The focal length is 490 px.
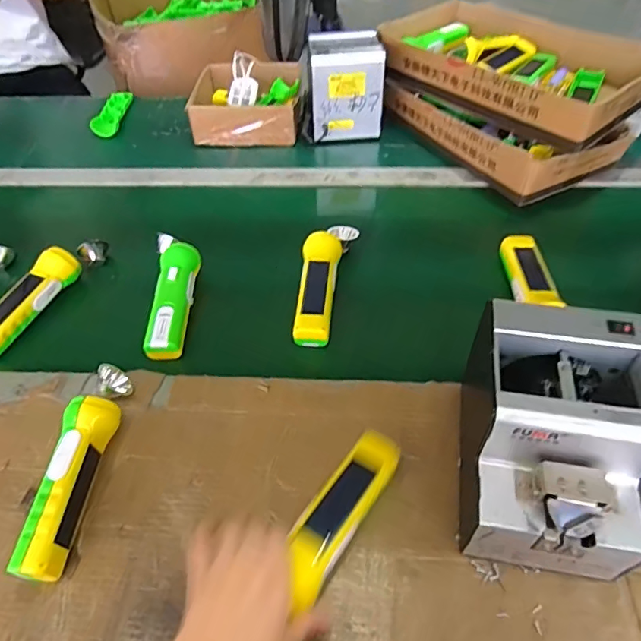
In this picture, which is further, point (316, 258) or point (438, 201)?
point (438, 201)

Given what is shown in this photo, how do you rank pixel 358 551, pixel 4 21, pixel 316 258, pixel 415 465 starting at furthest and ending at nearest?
pixel 4 21 > pixel 316 258 > pixel 415 465 > pixel 358 551

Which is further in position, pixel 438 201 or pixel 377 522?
pixel 438 201

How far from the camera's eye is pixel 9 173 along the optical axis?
853 millimetres

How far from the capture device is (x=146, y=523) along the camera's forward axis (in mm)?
451

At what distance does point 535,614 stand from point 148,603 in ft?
1.06

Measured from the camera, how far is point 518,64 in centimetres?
83.8

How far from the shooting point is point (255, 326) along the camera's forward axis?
3.566 ft

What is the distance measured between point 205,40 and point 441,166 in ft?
2.84

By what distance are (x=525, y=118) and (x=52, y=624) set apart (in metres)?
0.84

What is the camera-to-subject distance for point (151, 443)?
50.3cm

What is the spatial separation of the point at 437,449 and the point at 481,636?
16.2 cm

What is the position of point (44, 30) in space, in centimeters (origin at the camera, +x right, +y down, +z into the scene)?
(-80.7, -84.4, 143.7)

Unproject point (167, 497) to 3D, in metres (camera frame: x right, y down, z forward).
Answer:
(-0.149, 0.171, 0.467)

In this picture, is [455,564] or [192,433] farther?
[192,433]

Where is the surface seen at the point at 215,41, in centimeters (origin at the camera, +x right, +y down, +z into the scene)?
(-28.5, -75.2, 133.6)

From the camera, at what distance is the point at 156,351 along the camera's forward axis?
568 millimetres

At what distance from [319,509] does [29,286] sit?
0.48 metres

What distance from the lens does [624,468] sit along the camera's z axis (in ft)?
1.27

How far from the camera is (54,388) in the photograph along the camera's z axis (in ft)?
1.83

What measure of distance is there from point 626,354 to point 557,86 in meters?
0.57

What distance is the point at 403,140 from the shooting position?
35.23 inches

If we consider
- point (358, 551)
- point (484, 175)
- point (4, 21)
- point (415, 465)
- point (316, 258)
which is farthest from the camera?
point (4, 21)
